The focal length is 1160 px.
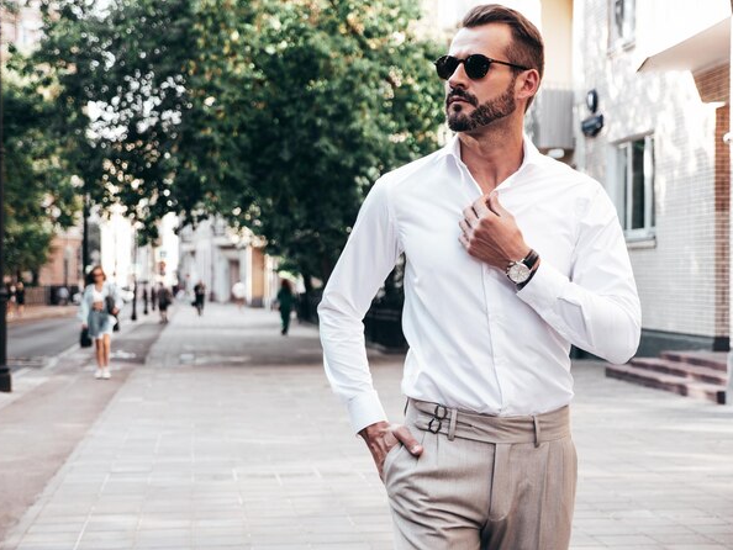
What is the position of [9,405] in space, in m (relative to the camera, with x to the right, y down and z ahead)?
(-4.46, 1.62, 14.50)

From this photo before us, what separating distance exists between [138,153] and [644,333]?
962 cm

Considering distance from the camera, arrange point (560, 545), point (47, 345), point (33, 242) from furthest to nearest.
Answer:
1. point (33, 242)
2. point (47, 345)
3. point (560, 545)

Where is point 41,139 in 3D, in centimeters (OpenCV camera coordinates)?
(-596, -248, 2127)

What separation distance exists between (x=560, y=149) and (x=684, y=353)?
7124mm

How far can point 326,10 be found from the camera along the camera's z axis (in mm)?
20166

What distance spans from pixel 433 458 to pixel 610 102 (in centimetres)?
1851

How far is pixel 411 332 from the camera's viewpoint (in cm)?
288

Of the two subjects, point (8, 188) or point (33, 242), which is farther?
point (33, 242)

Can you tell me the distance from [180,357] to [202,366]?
296cm

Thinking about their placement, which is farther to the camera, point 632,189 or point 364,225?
point 632,189

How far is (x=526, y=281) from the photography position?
262cm

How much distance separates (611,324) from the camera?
2647 mm

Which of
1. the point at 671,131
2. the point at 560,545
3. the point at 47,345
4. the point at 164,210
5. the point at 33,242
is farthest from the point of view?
the point at 33,242

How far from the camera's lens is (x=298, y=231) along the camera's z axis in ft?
70.6

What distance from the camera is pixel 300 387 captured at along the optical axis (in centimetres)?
1646

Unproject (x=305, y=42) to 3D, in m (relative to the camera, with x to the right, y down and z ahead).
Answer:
(-1.04, -3.98, 19.81)

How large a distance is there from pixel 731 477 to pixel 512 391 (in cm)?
622

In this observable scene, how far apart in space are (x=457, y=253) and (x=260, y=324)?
40.2 metres

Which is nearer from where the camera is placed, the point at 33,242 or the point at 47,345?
the point at 47,345

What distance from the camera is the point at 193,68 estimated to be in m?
19.7

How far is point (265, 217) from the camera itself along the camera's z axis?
834 inches

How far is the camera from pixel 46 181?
21448 mm
